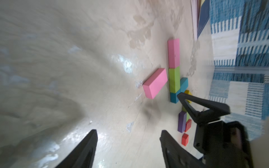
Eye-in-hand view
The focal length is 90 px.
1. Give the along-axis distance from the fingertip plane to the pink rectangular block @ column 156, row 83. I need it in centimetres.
Approximately 8.6 centimetres
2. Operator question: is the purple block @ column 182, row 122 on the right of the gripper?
Yep
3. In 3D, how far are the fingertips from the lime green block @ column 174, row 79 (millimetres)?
Approximately 173 millimetres
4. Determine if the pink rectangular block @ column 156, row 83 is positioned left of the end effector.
Nope
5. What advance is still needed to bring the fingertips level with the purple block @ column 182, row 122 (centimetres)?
Approximately 14.8 centimetres
